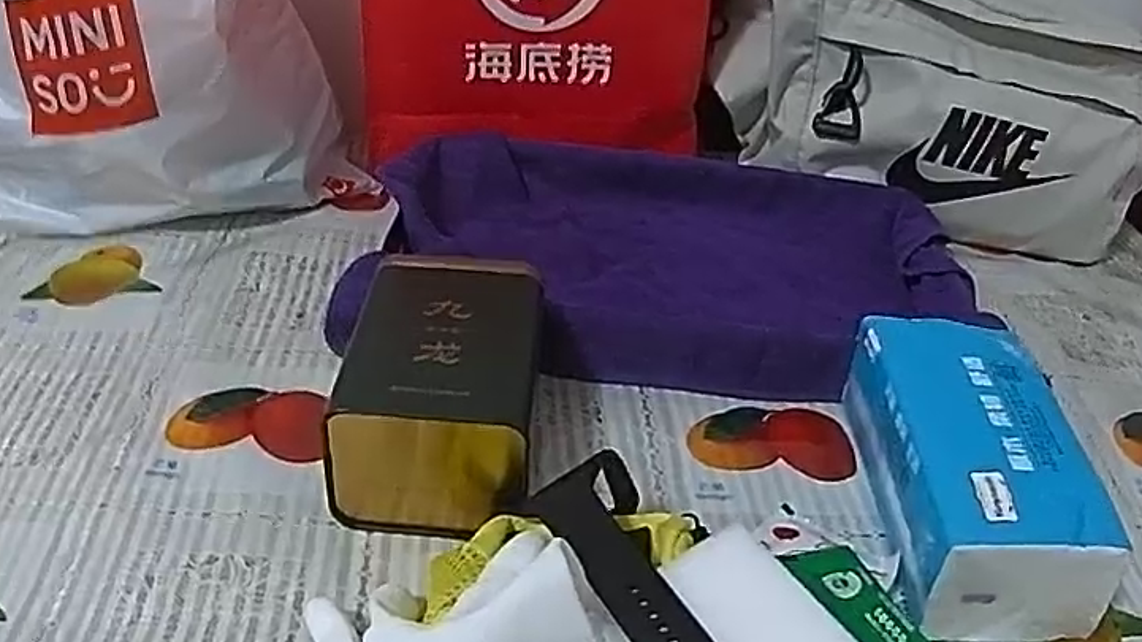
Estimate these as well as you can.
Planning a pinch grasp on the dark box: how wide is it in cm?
7.7
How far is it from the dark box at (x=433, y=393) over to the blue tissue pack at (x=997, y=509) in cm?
22.3
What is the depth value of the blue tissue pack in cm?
33.8
